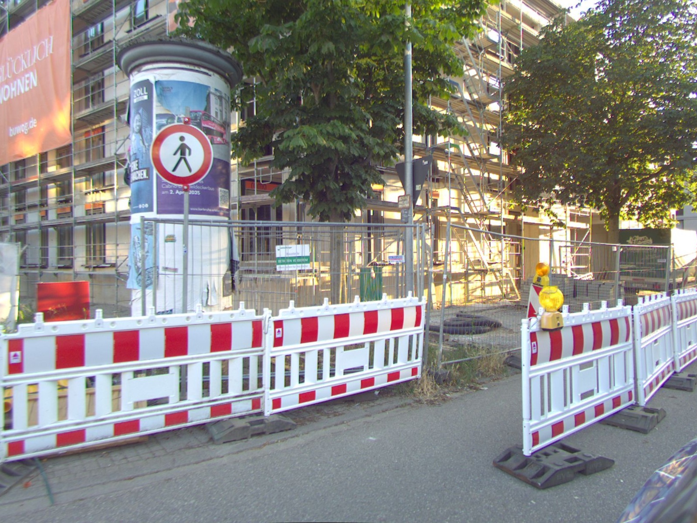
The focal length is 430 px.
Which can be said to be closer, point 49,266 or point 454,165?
point 454,165

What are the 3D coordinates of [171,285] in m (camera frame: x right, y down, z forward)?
(-2.25, 0.29, 5.36)

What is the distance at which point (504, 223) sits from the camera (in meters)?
19.8

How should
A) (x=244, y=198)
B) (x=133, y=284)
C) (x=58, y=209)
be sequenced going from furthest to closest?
(x=58, y=209), (x=244, y=198), (x=133, y=284)

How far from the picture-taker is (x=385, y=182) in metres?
8.59

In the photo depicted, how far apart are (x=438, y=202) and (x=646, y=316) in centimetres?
1248

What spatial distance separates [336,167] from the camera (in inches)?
296

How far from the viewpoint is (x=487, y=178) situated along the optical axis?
62.4ft

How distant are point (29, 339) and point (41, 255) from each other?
1591 cm

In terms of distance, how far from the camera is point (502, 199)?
19.6m

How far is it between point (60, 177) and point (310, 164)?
17.0 m

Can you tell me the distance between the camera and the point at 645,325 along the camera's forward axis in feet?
15.4

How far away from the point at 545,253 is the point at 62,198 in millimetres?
23271

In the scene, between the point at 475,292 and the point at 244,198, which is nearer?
the point at 244,198

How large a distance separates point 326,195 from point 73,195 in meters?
13.8

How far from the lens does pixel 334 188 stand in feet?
24.1

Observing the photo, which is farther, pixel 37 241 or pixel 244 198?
pixel 37 241

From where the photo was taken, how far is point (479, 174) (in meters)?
18.6

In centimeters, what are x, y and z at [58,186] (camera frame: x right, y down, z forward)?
(-1371, -339, 1961)

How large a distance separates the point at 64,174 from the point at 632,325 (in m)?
20.3

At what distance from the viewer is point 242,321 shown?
487 inches

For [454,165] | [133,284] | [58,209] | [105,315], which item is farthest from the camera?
[58,209]

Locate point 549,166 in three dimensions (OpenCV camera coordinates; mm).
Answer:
(6638, -3043, 14733)
